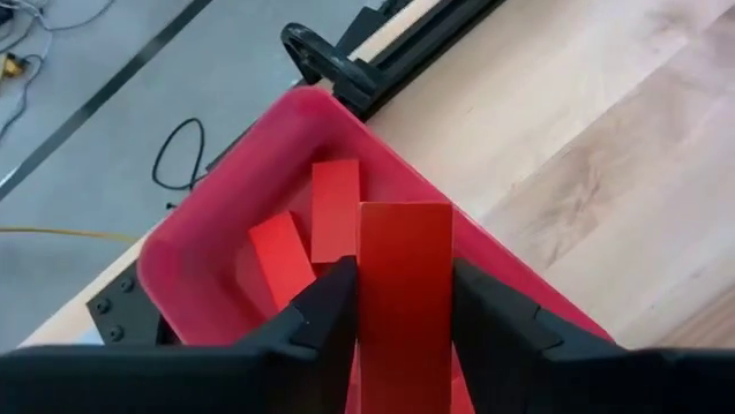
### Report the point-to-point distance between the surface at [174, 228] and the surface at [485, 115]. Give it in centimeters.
18.1cm

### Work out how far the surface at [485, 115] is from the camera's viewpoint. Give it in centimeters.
22.2cm

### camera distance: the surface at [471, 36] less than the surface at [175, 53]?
yes

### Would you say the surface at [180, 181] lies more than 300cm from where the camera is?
no

